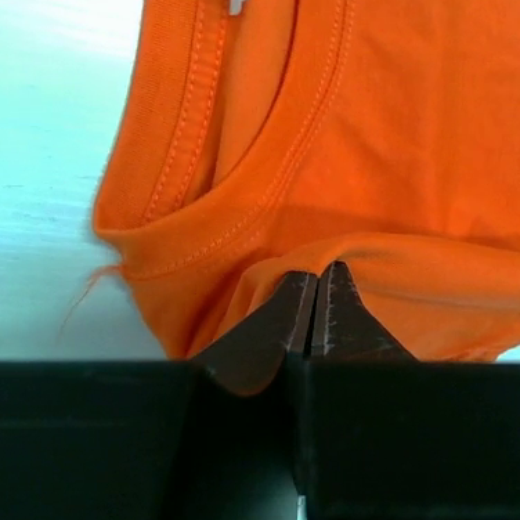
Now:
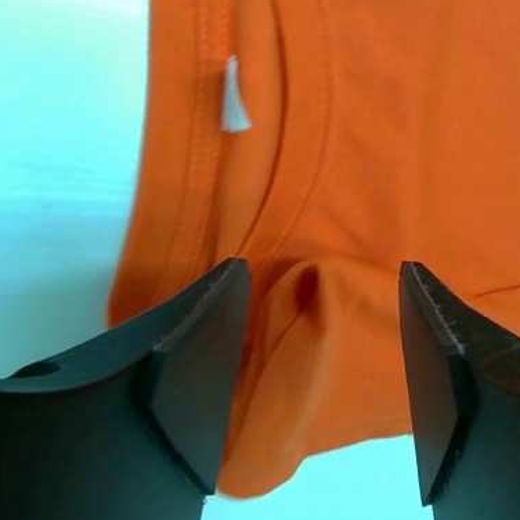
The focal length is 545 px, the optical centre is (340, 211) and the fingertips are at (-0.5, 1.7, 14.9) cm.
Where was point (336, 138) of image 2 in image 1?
[352, 39]
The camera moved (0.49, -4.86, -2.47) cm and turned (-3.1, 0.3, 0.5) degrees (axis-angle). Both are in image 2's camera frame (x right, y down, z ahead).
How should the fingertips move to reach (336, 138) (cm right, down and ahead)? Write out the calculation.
In image 1: (352, 39)
Lens distortion: small
Corrected for the turn = (352, 39) rotated by (3.1, -0.3, -0.5) degrees = (348, 6)
Shift in y = 6 - 138 = -132 px
Pixels from centre = 6 - 211 = -205 px
Depth = (focal length * move down - pixels from centre * move ahead) / shift = (545 * (-4.86) - (-205) * (-2.47)) / (-132) = (-2648.7 - 506.35) / (-132) = -3155.05 / (-132) = 23.9 cm
Right of the camera = (x - centre x) * depth / focal length = (336 - 340) * 23.9 / 545 = -0.2 cm
Down from the camera = (y - centre y) * depth / focal length = (138 - 211) * 23.9 / 545 = -3.2 cm
Offset = (right, down, depth) - fingertips = (-0.2, -3.2, 23.9) - (-0.5, 1.7, 14.9) = (0.3, -4.9, 9.0) cm
If I closed now, would that point be between the fingertips? no
